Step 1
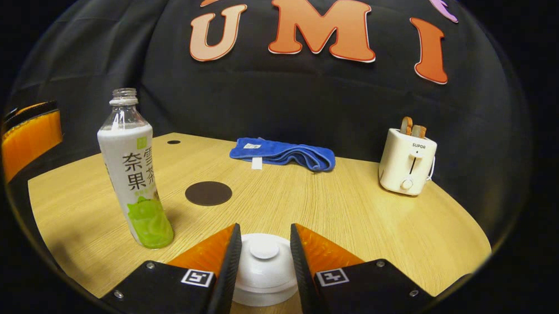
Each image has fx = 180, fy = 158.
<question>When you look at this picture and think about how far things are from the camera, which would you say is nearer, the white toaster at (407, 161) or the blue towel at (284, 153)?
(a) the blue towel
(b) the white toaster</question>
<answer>b</answer>
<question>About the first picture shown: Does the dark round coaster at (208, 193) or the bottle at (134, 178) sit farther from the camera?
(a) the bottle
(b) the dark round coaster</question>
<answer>b</answer>
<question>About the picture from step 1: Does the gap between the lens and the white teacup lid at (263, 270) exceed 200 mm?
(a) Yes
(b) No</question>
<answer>b</answer>
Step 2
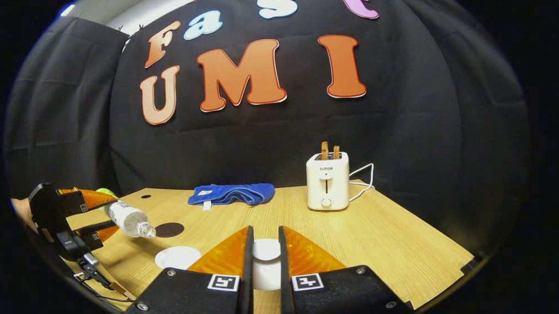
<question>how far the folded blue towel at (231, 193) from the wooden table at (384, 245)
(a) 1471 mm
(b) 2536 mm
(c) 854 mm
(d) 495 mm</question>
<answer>d</answer>
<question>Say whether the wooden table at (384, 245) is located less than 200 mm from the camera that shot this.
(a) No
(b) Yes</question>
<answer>a</answer>
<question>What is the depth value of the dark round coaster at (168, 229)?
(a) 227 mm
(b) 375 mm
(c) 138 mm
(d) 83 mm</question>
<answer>b</answer>
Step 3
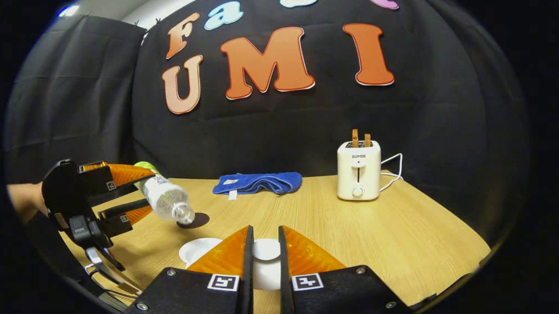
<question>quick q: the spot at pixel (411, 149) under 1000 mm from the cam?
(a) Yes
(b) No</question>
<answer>a</answer>
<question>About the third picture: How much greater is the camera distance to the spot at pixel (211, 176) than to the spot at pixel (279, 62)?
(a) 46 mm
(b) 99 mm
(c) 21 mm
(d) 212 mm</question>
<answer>d</answer>
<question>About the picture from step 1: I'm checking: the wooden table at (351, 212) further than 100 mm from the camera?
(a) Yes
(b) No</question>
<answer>a</answer>
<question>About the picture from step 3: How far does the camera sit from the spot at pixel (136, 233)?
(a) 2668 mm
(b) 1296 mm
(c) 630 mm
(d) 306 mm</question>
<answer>d</answer>
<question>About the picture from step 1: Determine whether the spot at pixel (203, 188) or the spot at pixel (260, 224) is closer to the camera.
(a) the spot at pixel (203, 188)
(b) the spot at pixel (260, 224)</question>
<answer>b</answer>
